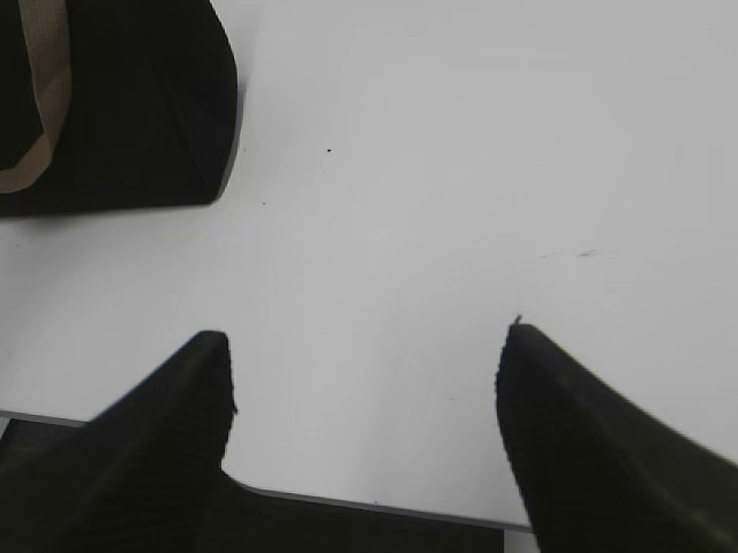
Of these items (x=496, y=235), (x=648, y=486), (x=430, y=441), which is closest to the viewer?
(x=648, y=486)

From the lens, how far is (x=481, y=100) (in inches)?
17.60

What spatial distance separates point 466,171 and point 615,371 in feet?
0.559

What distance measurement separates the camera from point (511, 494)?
300mm

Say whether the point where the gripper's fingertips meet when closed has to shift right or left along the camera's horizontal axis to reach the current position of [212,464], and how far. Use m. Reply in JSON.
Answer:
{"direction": "left", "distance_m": 0.029}

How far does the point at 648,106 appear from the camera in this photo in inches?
16.54

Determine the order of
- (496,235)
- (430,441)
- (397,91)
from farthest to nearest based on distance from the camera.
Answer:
(397,91)
(496,235)
(430,441)

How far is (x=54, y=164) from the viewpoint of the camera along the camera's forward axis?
1.278 ft

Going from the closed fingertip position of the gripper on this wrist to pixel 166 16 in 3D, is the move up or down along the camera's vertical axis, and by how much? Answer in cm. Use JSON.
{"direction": "up", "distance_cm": 16.7}

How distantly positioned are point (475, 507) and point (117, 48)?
0.318 meters

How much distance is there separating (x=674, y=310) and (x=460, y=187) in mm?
157

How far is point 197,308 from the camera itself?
376mm

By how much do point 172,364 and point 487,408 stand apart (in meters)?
0.255

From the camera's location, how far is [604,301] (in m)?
0.346

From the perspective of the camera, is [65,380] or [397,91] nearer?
[65,380]

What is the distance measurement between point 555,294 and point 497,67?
0.210 metres

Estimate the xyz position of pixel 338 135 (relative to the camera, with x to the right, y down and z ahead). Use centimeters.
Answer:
(-2.6, -9.4, 44.4)

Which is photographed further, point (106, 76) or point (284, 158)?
point (284, 158)

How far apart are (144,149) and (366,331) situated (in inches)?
7.62

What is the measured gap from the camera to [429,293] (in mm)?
365

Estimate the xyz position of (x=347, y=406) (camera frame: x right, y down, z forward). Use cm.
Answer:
(-1.4, 8.9, 33.4)

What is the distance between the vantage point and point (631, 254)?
1.178ft

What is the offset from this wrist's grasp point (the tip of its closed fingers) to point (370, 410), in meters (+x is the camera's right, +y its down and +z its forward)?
(0.001, 0.065, 0.209)

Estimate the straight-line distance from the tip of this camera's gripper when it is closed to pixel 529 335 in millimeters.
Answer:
35

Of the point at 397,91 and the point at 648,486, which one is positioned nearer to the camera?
the point at 648,486

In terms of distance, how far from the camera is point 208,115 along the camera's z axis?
1.329ft

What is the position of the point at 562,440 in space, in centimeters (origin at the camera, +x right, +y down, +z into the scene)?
(3.0, 2.9, 8.9)
